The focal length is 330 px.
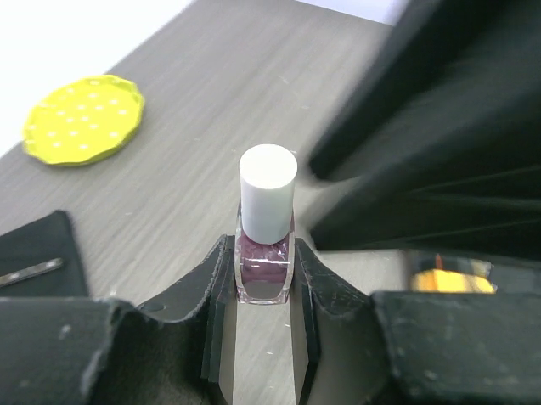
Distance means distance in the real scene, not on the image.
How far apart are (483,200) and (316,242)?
4.3 cm

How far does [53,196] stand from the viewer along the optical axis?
1.578ft

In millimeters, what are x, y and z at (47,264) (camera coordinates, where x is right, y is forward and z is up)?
(-276, 408, -77)

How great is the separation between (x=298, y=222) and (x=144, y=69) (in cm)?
43.0

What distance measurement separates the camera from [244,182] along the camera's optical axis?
86 mm

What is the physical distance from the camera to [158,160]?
1.655 feet

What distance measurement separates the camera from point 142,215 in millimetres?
455

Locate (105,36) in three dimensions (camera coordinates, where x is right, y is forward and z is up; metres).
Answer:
(-0.315, 0.633, 0.317)

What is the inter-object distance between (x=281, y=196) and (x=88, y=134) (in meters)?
0.55

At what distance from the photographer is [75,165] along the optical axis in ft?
1.64

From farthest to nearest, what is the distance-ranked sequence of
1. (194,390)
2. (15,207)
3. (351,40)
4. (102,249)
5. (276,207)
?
(351,40) → (15,207) → (102,249) → (276,207) → (194,390)

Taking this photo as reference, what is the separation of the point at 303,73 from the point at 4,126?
51.0cm

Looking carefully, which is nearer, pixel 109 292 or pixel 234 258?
pixel 234 258

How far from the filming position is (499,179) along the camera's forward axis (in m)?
0.07

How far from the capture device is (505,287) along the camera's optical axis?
0.38 metres

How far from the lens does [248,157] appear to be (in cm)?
8.8

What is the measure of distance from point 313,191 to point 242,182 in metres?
0.38

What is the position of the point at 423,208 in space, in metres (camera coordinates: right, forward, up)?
(0.036, 0.079, -0.001)

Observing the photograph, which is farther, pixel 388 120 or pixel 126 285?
pixel 126 285

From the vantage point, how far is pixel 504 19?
7.4 cm

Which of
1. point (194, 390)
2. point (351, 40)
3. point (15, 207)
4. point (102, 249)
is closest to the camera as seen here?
point (194, 390)

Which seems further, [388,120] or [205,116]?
[205,116]

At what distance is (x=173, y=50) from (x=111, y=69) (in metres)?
0.12
